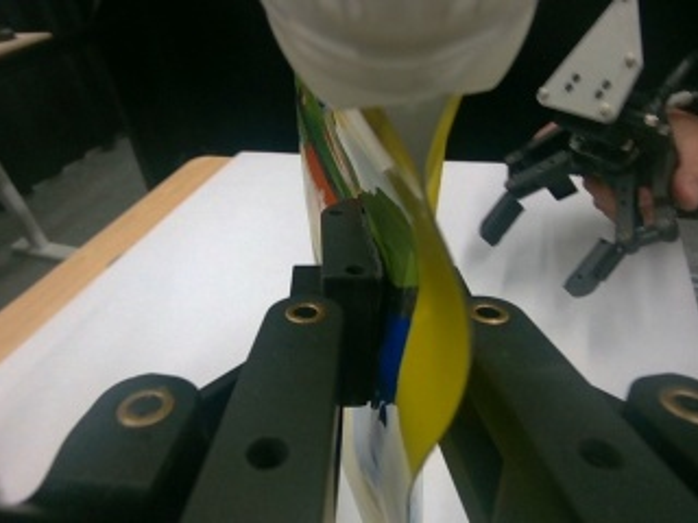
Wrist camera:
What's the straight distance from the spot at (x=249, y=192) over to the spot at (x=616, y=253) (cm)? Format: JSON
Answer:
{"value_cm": 39.0}
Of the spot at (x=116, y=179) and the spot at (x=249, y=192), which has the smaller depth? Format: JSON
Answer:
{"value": "spot at (x=249, y=192)"}
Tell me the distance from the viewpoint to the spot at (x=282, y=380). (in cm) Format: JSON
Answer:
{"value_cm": 6.3}
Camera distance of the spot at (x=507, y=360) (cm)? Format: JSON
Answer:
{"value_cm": 6.8}
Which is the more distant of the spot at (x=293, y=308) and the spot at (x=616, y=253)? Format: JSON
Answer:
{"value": "spot at (x=616, y=253)"}
